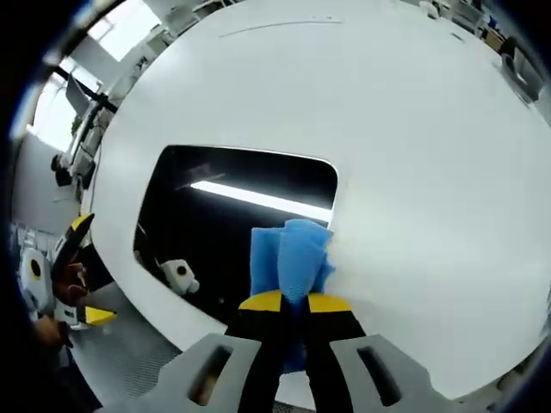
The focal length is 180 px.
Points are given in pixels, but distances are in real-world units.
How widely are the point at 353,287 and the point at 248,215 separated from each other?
10.2 cm

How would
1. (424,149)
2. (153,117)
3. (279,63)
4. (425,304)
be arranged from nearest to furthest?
(425,304) → (424,149) → (279,63) → (153,117)

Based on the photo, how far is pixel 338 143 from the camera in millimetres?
149

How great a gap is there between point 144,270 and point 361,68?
1.238 feet

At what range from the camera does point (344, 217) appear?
13.6cm

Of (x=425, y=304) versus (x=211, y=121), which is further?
(x=211, y=121)

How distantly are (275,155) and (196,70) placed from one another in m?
0.291

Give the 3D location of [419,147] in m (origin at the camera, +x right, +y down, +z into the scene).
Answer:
(0.125, -0.059, 0.132)

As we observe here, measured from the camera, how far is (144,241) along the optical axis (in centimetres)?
17.4

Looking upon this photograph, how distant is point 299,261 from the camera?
102 millimetres

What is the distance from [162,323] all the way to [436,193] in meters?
0.331

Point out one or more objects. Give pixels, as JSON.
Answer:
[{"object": "mirror", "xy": [224, 215]}]

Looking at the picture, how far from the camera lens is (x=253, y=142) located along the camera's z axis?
0.168m

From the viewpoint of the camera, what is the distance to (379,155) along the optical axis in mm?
139

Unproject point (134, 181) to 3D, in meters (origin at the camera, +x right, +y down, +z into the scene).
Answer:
(-0.244, -0.046, 0.211)

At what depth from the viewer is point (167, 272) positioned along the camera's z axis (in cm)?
15.7

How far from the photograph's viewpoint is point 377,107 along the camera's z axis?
5.83 inches

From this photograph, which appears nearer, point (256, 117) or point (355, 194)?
point (355, 194)
